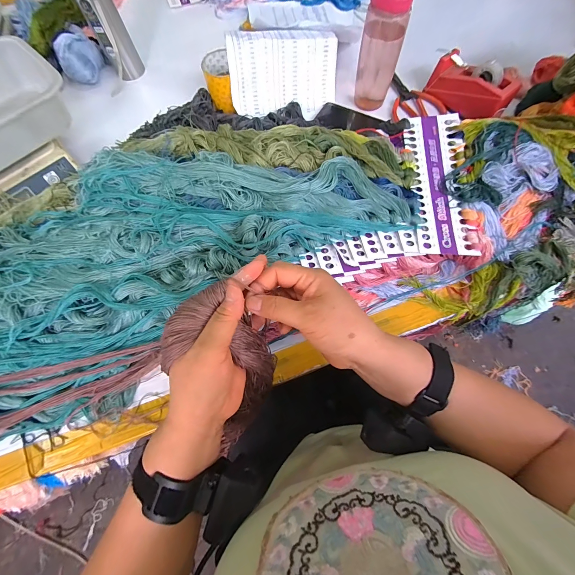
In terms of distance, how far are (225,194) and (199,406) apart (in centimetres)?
28.9

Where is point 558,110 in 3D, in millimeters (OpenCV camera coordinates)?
(466, -305, 483)

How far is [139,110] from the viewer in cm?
61.9

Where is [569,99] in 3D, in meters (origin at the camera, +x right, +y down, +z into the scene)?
(0.464, -0.308, 0.462)

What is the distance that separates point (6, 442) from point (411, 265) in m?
0.60

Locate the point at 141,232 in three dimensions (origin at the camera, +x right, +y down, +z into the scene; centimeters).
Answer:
(-19.3, -7.2, 37.1)

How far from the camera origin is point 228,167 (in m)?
0.41

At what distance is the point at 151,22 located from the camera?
71.0 centimetres

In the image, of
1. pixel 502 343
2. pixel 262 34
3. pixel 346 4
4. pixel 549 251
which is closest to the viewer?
pixel 549 251

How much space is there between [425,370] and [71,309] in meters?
0.42

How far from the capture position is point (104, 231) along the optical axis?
0.37 metres

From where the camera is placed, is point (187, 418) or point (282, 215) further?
point (282, 215)

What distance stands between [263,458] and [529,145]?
0.64 metres

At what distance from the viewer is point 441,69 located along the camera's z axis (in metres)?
0.54

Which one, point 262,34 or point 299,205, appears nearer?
point 299,205

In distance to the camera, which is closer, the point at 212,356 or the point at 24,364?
the point at 212,356

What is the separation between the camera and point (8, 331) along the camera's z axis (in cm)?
34.0

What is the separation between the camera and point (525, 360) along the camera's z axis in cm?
100.8

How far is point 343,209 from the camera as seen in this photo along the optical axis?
402mm

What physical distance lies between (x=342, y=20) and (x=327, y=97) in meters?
0.29

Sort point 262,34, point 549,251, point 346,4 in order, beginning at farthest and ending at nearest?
point 346,4 → point 262,34 → point 549,251

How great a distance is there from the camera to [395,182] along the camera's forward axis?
1.372 ft

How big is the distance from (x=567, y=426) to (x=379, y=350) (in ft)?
0.66
